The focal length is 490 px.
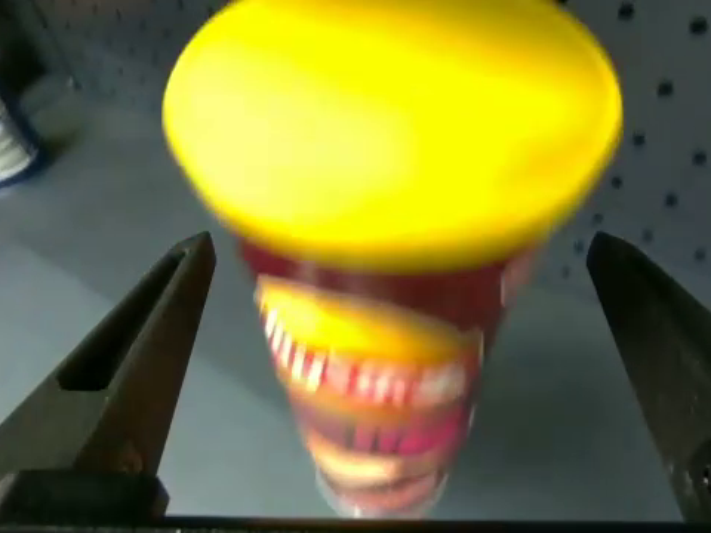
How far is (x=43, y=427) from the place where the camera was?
0.071m

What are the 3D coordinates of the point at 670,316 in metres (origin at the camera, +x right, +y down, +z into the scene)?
(0.059, 0.009, 0.090)

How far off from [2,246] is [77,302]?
0.274ft

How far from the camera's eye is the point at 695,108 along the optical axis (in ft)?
0.698

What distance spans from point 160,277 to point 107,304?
23.4 centimetres

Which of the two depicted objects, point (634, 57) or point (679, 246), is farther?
point (679, 246)

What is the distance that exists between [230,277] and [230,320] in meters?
0.033

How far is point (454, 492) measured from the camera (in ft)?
0.752

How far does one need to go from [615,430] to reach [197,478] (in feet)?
0.691

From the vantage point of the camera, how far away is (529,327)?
0.283 m

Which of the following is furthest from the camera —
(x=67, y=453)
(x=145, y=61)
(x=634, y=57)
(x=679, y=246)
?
(x=145, y=61)

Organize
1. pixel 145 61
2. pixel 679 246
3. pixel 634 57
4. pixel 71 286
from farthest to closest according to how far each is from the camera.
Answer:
pixel 145 61, pixel 71 286, pixel 679 246, pixel 634 57

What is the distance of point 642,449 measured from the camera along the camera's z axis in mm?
240

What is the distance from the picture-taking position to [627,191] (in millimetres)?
251

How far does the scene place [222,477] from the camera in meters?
0.239

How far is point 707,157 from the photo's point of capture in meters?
0.222

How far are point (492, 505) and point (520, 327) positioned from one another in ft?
0.329

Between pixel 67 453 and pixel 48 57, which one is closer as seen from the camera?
pixel 67 453

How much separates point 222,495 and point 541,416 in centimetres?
16.4

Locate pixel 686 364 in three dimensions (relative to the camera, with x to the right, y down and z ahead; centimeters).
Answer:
(5.7, 1.7, 8.4)

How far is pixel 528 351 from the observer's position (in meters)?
0.274

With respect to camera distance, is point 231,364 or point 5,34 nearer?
point 231,364

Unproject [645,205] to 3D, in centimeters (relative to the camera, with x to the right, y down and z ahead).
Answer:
(15.0, -3.2, 25.0)
